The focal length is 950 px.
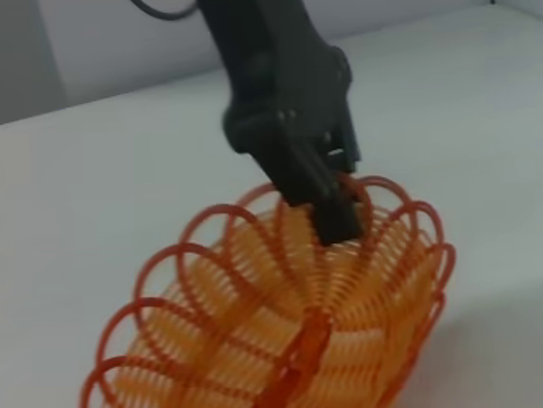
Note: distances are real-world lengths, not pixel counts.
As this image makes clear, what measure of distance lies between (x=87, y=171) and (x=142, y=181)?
0.05m

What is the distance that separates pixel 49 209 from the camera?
0.64 meters

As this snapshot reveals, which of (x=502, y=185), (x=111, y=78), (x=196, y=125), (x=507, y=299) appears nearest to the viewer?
(x=507, y=299)

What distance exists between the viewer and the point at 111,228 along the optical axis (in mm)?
594

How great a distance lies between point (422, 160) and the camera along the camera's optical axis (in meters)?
0.60

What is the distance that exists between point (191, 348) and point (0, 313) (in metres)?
0.18

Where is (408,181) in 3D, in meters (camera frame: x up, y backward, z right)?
(0.014, -0.579, 0.083)

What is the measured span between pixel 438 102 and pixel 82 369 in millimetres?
346

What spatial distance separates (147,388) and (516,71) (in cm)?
45.5

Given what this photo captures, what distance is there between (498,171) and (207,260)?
24.0 cm

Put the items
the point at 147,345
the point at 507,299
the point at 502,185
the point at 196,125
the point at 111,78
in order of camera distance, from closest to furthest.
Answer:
1. the point at 147,345
2. the point at 507,299
3. the point at 502,185
4. the point at 196,125
5. the point at 111,78

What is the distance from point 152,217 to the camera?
23.56 inches

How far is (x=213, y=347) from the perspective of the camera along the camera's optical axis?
0.38m

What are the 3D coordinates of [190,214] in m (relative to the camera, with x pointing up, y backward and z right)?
(-0.006, -0.593, -0.050)

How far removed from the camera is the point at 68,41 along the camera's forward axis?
809mm

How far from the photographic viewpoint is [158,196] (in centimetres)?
62.5

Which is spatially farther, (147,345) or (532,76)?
(532,76)

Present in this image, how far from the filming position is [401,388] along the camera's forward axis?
38.3 centimetres

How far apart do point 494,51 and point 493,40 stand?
29 millimetres

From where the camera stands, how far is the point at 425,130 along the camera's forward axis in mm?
646

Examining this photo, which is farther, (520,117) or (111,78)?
(111,78)

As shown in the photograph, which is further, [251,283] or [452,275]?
[452,275]

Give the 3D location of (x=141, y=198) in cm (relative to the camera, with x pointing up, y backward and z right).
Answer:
(0.3, -62.7, -8.4)
